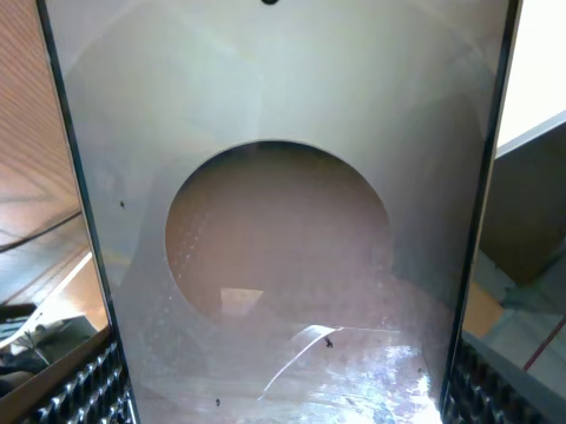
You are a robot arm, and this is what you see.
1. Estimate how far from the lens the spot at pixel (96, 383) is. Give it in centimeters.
Roughly 8 cm from the viewpoint.
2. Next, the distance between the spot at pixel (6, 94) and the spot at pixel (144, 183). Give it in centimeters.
Close to 31 cm.
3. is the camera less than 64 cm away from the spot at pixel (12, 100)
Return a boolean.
True
